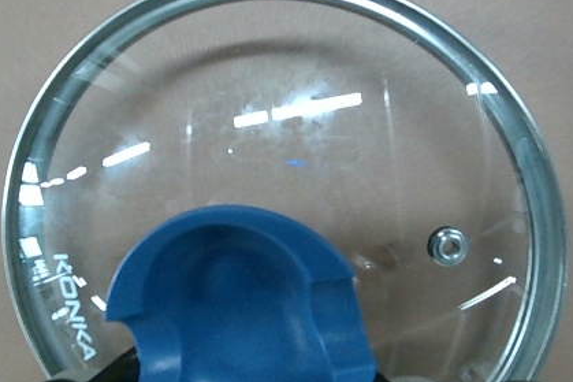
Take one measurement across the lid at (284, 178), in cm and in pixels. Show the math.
Real span ≈ 16.9 cm
Edges: (11, 160), (559, 197)
Span in the image = sqrt((559 - 11)^2 + (197 - 160)^2) = 549 px
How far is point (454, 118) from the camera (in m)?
0.18
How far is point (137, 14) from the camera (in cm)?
16.5
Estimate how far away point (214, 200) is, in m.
0.18
